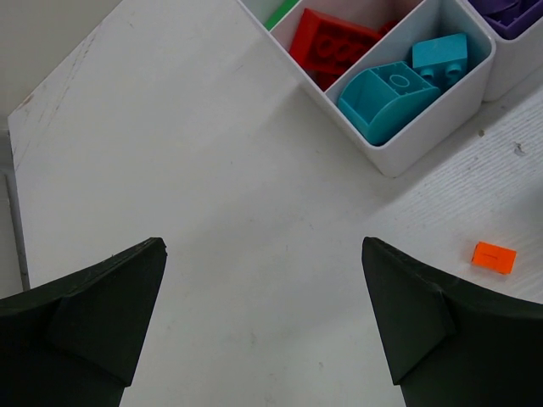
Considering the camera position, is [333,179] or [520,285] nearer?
[520,285]

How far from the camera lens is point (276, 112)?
33.7 cm

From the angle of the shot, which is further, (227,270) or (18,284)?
(18,284)

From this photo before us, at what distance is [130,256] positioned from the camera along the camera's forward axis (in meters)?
0.117

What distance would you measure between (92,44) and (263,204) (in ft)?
1.384

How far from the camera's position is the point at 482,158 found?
24.6 centimetres

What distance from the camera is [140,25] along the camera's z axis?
47.3 cm

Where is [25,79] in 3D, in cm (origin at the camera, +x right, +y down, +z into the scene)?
(-40.8, -21.2, 53.9)

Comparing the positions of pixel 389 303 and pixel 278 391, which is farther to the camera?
pixel 278 391

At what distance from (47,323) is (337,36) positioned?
22.0cm

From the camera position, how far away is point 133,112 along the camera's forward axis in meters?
0.434

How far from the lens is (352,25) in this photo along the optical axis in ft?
0.723

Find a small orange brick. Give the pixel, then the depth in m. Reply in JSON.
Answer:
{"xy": [494, 255], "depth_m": 0.219}

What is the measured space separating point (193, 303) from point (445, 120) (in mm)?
269

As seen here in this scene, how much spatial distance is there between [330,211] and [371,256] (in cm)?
15.1

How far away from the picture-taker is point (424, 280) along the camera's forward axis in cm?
9.2

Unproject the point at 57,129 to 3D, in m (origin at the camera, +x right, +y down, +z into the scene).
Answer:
(-0.332, -0.121, 0.503)

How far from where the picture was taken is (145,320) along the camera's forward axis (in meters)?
0.129
